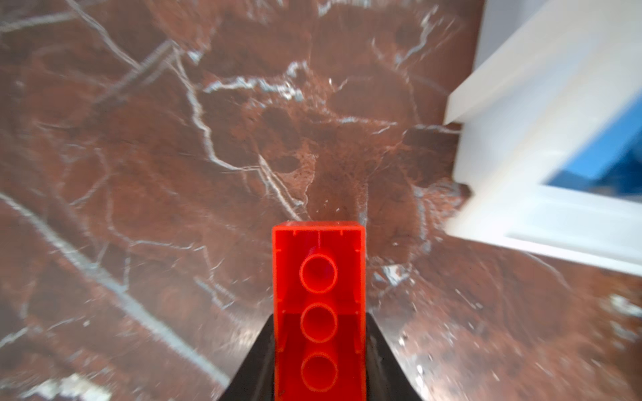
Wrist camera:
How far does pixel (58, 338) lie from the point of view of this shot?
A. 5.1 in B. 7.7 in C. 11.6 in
A
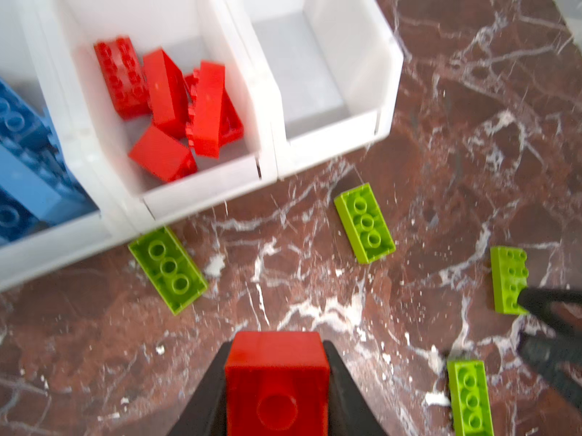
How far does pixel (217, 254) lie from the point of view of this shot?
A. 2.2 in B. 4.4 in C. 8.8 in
C
